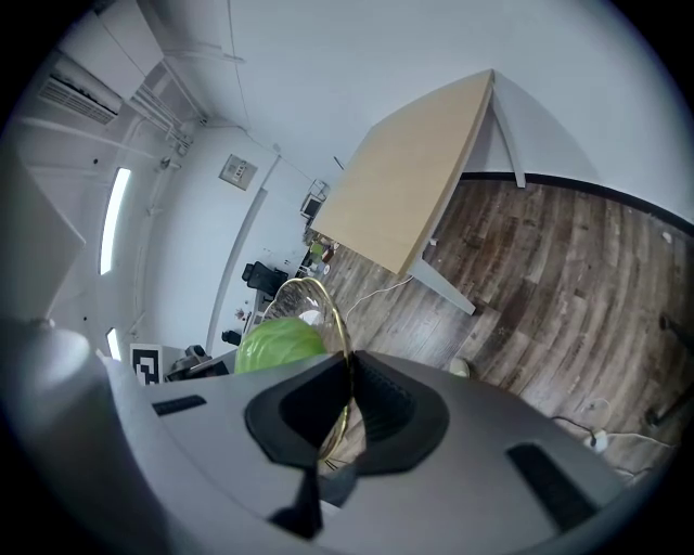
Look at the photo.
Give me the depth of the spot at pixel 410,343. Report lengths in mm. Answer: Approximately 1047 millimetres
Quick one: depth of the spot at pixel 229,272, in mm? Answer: Approximately 2777 millimetres
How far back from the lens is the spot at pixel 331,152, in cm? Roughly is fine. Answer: Approximately 181 centimetres
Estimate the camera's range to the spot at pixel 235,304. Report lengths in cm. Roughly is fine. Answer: Approximately 302 centimetres
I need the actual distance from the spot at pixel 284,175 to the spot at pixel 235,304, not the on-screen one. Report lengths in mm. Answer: Approximately 2751 millimetres
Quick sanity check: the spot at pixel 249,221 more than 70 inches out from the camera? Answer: Yes
